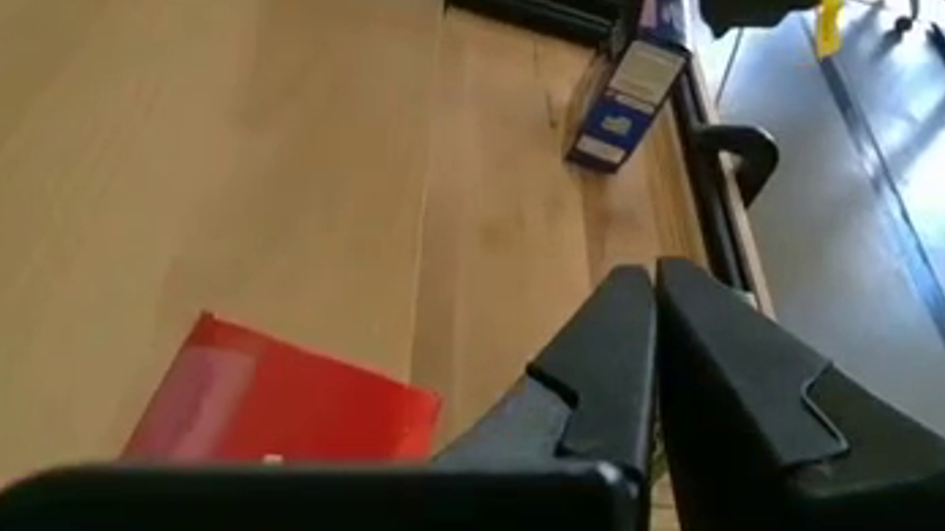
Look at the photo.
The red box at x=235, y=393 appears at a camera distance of 13 centimeters.
